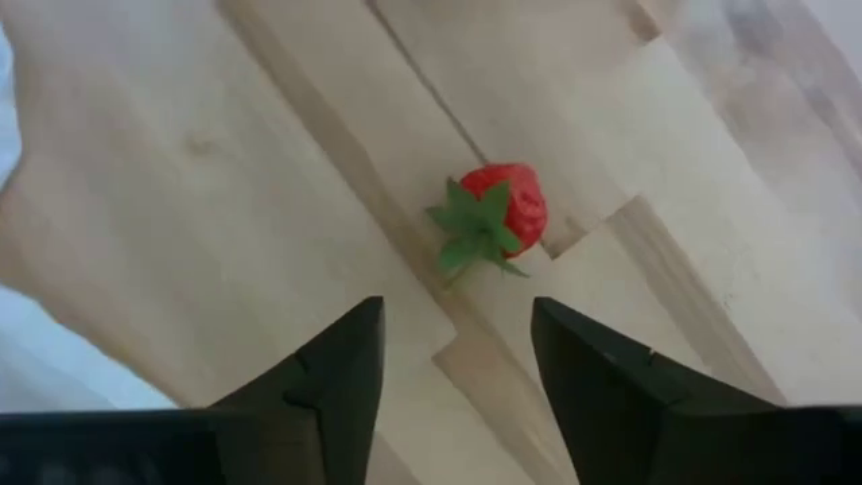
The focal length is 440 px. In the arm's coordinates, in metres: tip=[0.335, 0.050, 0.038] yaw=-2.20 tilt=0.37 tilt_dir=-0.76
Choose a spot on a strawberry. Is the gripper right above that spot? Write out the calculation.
Strawberry: pixel (492, 216)
Spot straight below the gripper: (451, 293)
Error right in the image ≈ 0.011 m
Error up in the image ≈ 0.026 m
Image right, in the arm's axes = (cos(yaw), sin(yaw)) = (cos(-2.20), sin(-2.20)) = (-0.589, -0.808)
Image up, in the arm's axes = (-sin(yaw), cos(yaw)) = (0.808, -0.589)
Move = error right × image right + error up × image up = 0.011 × (-0.589, -0.808) + 0.026 × (0.808, -0.589) = (0.015, -0.024) m
New position = tip + move = (0.335, 0.050) + (0.015, -0.024) = (0.350, 0.026) m
Distance to move = √(0.015² + (-0.024)²) = 0.028 m
Lined up (within 0.02 m)? 0.028 ≥ 0.02, so no
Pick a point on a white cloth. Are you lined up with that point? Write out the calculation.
White cloth: pixel (61, 376)
Spot straight below the gripper: (451, 293)
Error right in the image ≈ -0.126 m
Error up in the image ≈ -0.025 m
Image right, in the arm's axes = (cos(yaw), sin(yaw)) = (cos(-2.20), sin(-2.20)) = (-0.589, -0.808)
Image up, in the arm's axes = (-sin(yaw), cos(yaw)) = (0.808, -0.589)
Move = error right × image right + error up × image up = -0.126 × (-0.589, -0.808) + (-0.025) × (0.808, -0.589) = (0.054, 0.117) m
New position = tip + move = (0.335, 0.050) + (0.054, 0.117) = (0.389, 0.167) m
Distance to move = √(0.054² + 0.117²) = 0.129 m
Lined up (within 0.02 m)? 0.129 ≥ 0.02, so no
